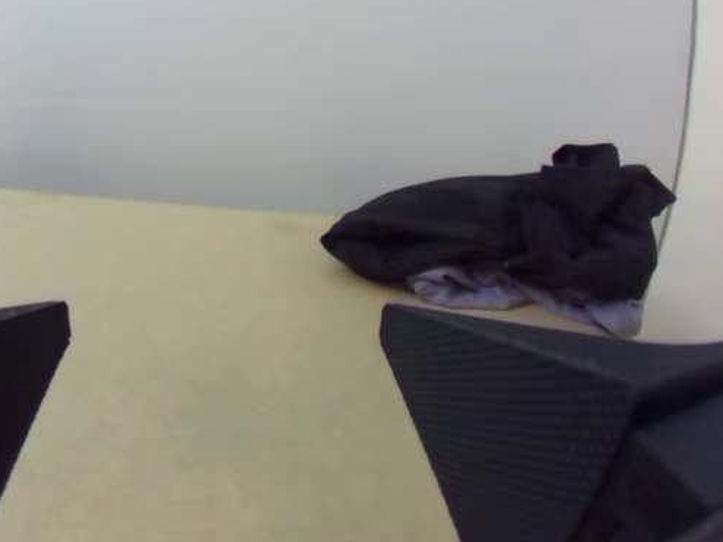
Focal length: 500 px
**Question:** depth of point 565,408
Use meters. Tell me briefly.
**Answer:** The depth of point 565,408 is 0.061 m.

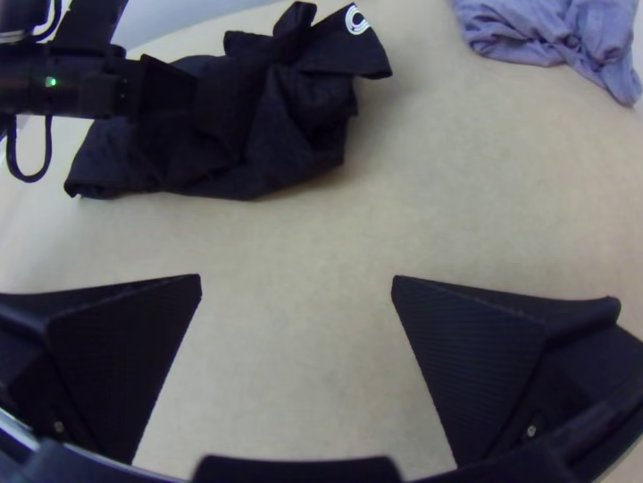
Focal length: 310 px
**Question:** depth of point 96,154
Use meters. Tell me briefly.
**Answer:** The depth of point 96,154 is 0.244 m.

